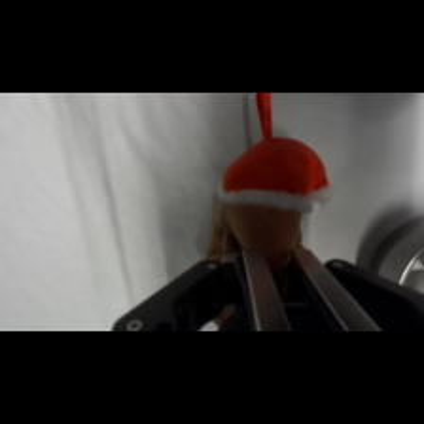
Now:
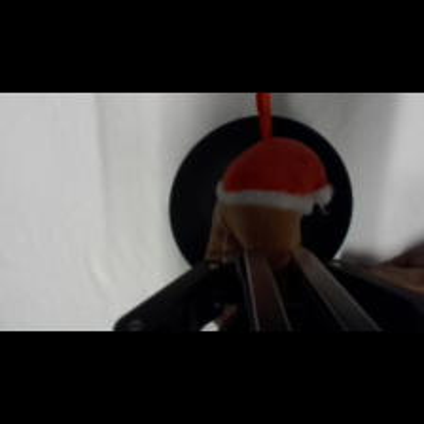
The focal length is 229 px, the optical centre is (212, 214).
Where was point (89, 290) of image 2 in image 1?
[130, 167]
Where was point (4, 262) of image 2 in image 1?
[1, 138]
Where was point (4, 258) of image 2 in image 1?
[1, 132]
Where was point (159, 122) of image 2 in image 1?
out of view
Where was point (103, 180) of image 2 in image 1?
out of view
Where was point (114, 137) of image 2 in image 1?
out of view
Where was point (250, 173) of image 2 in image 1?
moved
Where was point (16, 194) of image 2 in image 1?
out of view
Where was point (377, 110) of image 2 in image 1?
out of view
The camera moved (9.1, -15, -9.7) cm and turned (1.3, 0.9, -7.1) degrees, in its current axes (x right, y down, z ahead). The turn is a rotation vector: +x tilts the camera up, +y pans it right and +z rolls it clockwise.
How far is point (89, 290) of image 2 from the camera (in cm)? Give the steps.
Match in image 1: (130, 167)
Lens distortion: small
Without the rotation = (130, 167) rotated by (-1.3, -0.9, 7.1) degrees = (132, 162)
Parallax in y = 162 - 290 = -128 px
Pixels from centre = 162 - 214 = -52 px
Depth = (focal length * move down - pixels from centre * move ahead) / parallax = (229 * (-15) - (-52) * (-9.7)) / (-128) = (-3435 - 504.4) / (-128) = -3939.4 / (-128) = 30.8 cm
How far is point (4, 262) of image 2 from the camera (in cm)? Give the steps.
Match in image 1: (1, 138)
Lens distortion: small
Without the rotation = (1, 138) rotated by (-1.3, -0.9, 7.1) degrees = (7, 117)
Parallax in y = 117 - 262 = -145 px
Pixels from centre = 117 - 214 = -97 px
Depth = (focal length * move down - pixels from centre * move ahead) / parallax = (229 * (-15) - (-97) * (-9.7)) / (-145) = (-3435 - 940.9) / (-145) = -4375.9 / (-145) = 30.2 cm
